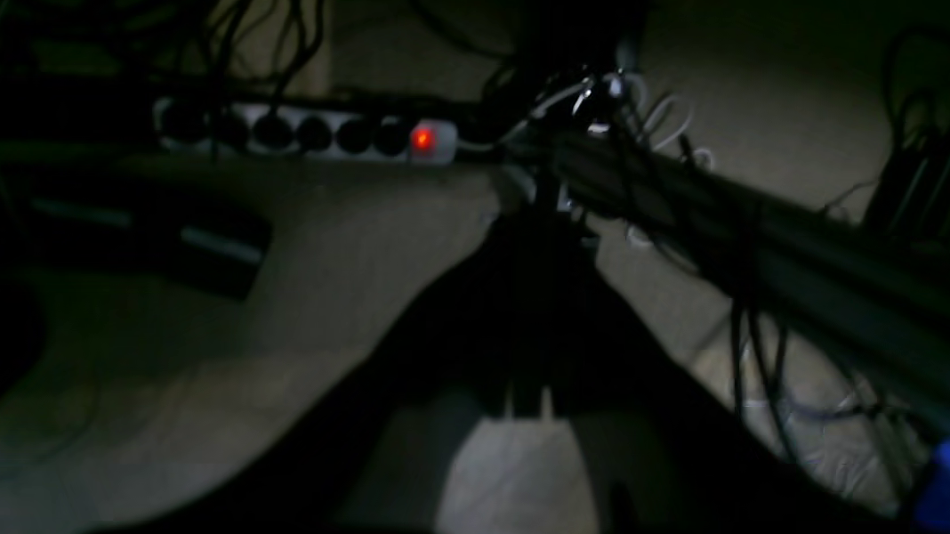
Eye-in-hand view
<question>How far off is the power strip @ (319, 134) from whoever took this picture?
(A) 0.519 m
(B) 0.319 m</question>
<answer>A</answer>
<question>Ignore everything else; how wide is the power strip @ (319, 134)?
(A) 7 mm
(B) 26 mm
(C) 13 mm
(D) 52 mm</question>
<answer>D</answer>
